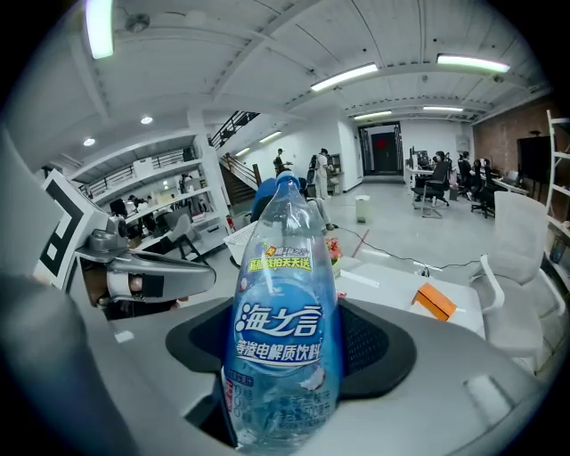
[INFO] the surface at (x=171, y=150) distance from viewpoint (feet): 5.3
[INFO] the surface at (x=188, y=167) distance from viewpoint (feet): 5.4
[INFO] the surface at (x=368, y=223) distance from viewpoint (feet): 6.4
[INFO] the surface at (x=337, y=139) distance from viewpoint (feet): 11.5
